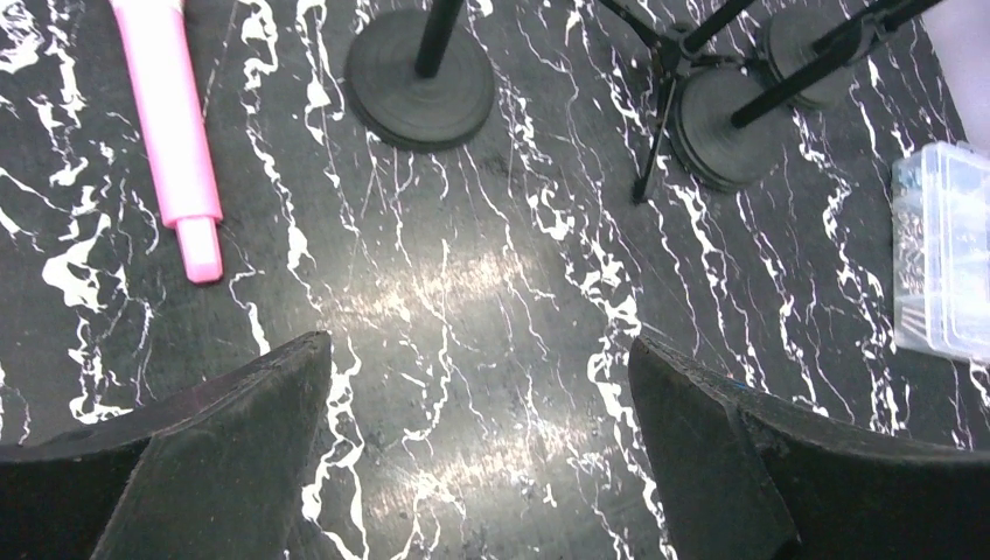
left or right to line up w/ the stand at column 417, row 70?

From what I can see, left.

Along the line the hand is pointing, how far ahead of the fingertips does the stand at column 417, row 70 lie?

25.9 centimetres or so.

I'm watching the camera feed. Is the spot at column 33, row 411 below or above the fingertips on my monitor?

The spot at column 33, row 411 appears below the fingertips in the frame.

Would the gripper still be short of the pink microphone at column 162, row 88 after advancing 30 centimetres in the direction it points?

no

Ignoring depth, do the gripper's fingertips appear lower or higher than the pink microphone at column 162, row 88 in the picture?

The gripper's fingertips are lower in the picture.

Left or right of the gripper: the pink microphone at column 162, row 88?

Left, judging by the image.

